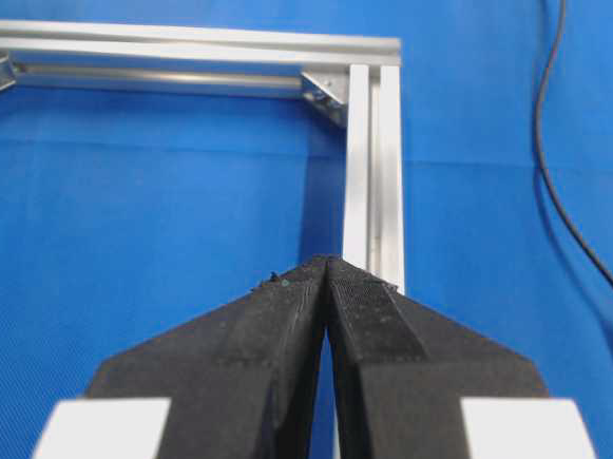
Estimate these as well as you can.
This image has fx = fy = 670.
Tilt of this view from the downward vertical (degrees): 38
